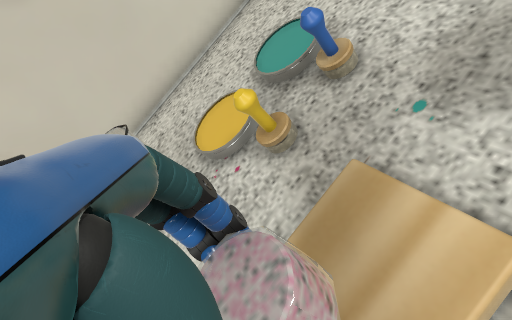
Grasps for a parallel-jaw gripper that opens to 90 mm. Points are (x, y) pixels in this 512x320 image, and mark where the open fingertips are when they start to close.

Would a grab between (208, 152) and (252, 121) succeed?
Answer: No

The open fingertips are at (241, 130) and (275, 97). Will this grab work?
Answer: Yes

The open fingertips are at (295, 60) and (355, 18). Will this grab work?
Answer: Yes

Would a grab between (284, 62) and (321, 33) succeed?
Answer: No

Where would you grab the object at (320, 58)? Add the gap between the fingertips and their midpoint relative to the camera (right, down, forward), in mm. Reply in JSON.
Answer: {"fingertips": [[302, 50], [343, 21]], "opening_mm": 46, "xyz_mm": [65, -121, 363]}

